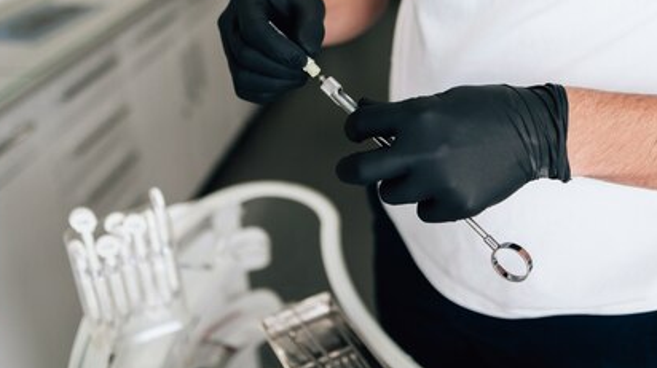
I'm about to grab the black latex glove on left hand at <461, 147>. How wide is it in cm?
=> 9.5 cm
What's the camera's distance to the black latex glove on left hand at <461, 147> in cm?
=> 67.8 cm
